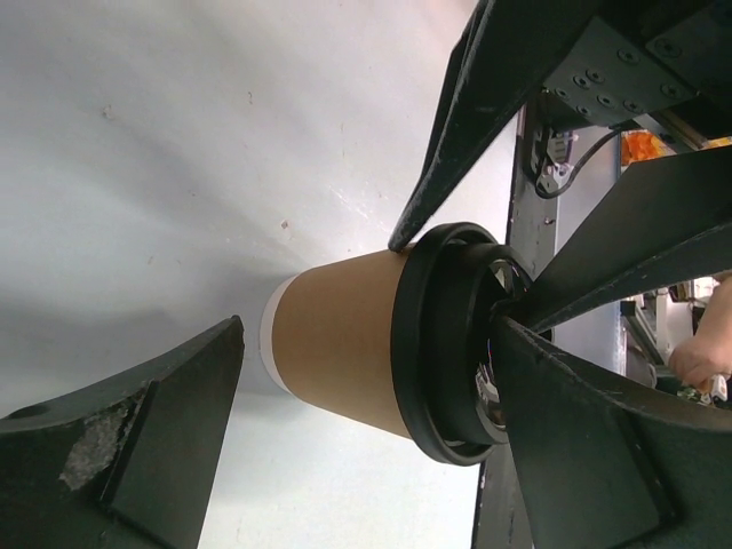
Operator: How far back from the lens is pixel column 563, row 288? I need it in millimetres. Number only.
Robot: 135
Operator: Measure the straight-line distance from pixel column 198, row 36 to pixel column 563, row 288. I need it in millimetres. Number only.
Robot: 173
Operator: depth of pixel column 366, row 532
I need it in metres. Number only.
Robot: 0.248
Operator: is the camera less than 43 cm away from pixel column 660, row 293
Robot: no
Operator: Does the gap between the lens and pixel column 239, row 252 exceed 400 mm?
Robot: no
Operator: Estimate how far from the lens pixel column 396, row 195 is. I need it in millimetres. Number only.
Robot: 287
